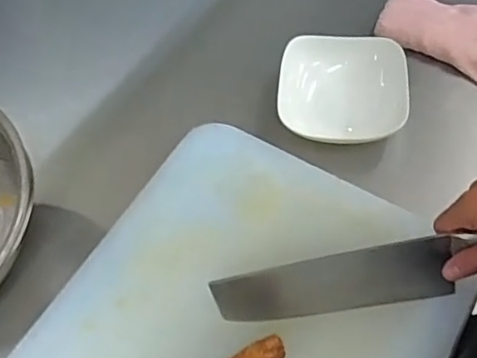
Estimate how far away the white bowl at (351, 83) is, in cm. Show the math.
Opposite edges: (276, 92), (410, 92)
True size ≈ 15.6 cm
Apparent size = 410 - 276 = 134 px
Focal length ≈ 570 px
Depth = focal length × true size / apparent size = 570 × 15.6 / 134 = 66.4 cm
